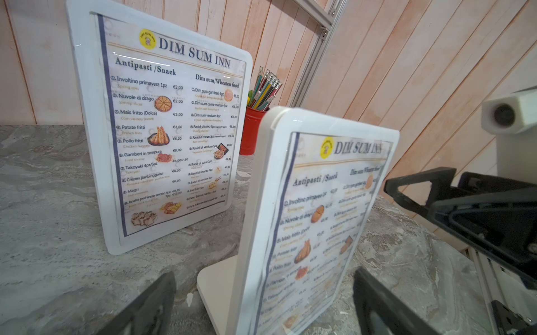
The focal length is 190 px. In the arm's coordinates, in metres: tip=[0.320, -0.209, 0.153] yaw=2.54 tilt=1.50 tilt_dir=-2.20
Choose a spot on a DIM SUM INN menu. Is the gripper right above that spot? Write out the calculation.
DIM SUM INN menu: pixel (174, 85)
Where the gripper would land: (244, 313)
Offset right in the image ≈ -0.100 m
Offset up in the image ≈ 0.134 m
Image right, in the arm's axes = (cos(yaw), sin(yaw)) = (cos(2.54), sin(2.54)) = (-0.824, 0.566)
Image up, in the arm's axes = (-sin(yaw), cos(yaw)) = (-0.566, -0.824)
Move = offset right * image right + offset up * image up = -0.100 * (-0.824, 0.566) + 0.134 * (-0.566, -0.824) = (0.007, -0.167) m
New position = tip + move = (0.320, -0.209) + (0.007, -0.167) = (0.327, -0.376) m
Length of the move = sqrt(0.007^2 + (-0.167)^2) = 0.167 m
Lined up (within 0.02 m)? 0.167 >= 0.02, so no
